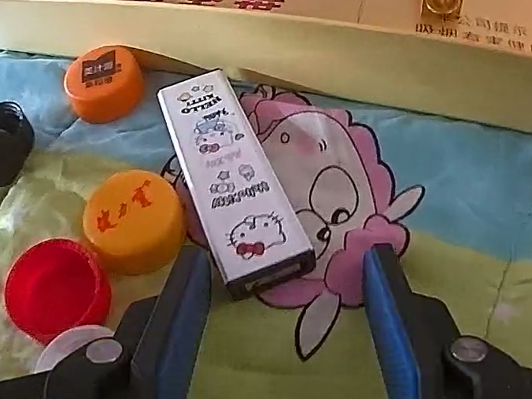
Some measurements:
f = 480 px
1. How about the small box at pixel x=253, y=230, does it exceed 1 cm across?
Yep.
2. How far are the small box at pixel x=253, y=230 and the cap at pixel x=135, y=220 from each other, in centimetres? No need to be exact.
3 cm
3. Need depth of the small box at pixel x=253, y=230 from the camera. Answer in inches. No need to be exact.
It's roughly 5 in from the lens.
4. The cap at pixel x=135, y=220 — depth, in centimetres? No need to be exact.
That's 13 cm.
